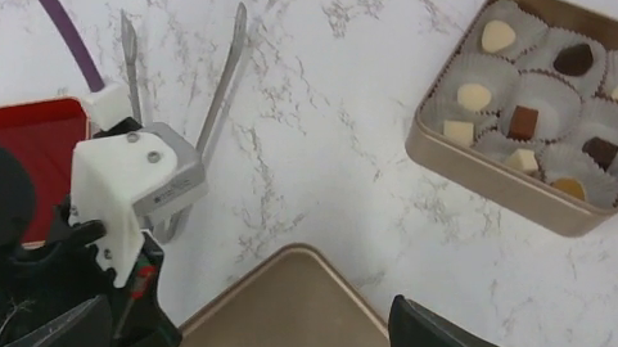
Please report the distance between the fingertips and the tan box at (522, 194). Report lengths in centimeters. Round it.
37 cm.
